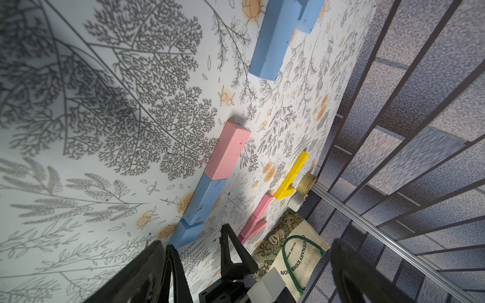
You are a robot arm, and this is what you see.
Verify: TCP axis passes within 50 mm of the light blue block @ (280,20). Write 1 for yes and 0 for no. 0
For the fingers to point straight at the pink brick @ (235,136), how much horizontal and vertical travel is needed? left: 10 mm, up: 23 mm
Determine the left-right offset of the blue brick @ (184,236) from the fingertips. left: 70 mm
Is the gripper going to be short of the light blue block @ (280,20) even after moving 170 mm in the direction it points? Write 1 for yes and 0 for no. 0
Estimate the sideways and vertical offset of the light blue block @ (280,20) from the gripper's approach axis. right: 29 mm, up: 113 mm
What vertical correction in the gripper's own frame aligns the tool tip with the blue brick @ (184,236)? down: 83 mm
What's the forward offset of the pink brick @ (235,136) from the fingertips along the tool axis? 95 mm
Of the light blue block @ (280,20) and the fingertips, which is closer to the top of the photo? the light blue block @ (280,20)
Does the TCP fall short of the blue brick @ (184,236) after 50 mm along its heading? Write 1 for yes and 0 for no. 1
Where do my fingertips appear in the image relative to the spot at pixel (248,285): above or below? above
